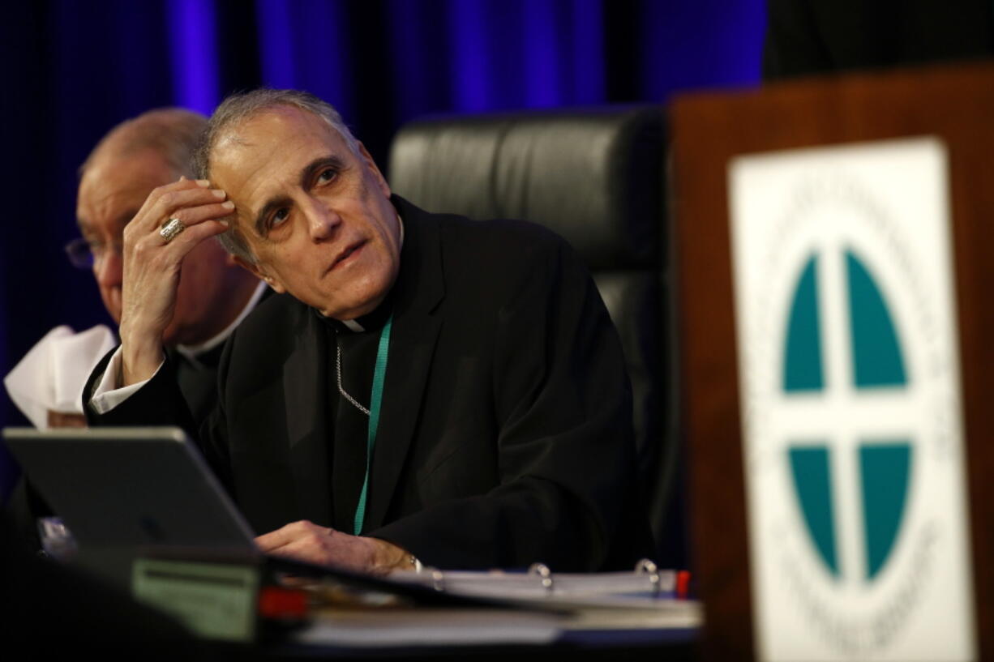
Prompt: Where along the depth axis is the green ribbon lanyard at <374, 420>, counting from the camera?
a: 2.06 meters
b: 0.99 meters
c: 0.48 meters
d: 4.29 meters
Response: a

